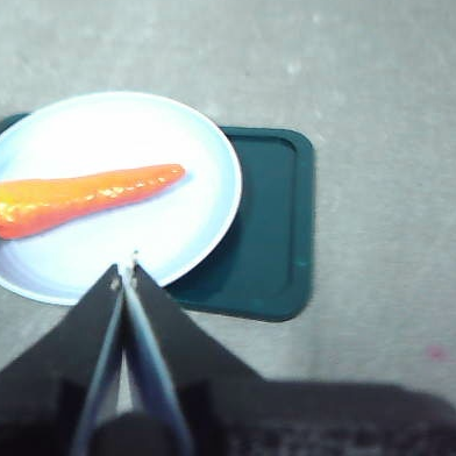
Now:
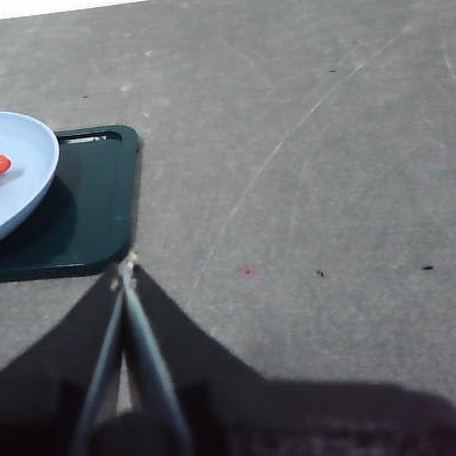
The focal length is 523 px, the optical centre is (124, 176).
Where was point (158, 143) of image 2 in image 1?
[334, 160]
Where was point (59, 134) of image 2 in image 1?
[226, 130]
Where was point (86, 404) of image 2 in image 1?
on the gripper
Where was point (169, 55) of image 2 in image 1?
[342, 26]
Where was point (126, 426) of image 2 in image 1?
on the gripper
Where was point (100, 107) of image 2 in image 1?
[266, 93]
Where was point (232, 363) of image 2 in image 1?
on the gripper
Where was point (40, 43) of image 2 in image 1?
out of view
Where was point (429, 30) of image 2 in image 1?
out of view
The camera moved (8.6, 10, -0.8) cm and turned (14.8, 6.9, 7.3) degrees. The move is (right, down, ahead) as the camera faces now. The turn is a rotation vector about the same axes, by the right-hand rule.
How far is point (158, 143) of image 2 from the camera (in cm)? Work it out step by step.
Same point in image 1: (334, 160)
Lens distortion: small
With the camera's turn undone = (334, 160) rotated by (-14.8, -6.9, -7.3) degrees = (272, 272)
Shift in y = 272 - 143 = 129 px
Pixels from centre = 272 - 176 = 96 px
Depth = (focal length * move down - pixels from centre * move ahead) / shift = (523 * 10 - 96 * (-0.8)) / 129 = (5230 - (-76.8)) / 129 = 5306.8 / 129 = 41.1 cm
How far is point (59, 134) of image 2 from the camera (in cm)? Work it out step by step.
Same point in image 1: (226, 130)
Lens distortion: small
With the camera's turn undone = (226, 130) rotated by (-14.8, -6.9, -7.3) degrees = (164, 257)
Shift in y = 257 - 134 = 123 px
Pixels from centre = 257 - 176 = 81 px
Depth = (focal length * move down - pixels from centre * move ahead) / shift = (523 * 10 - 81 * (-0.8)) / 123 = (5230 - (-64.8)) / 123 = 5294.8 / 123 = 43.0 cm
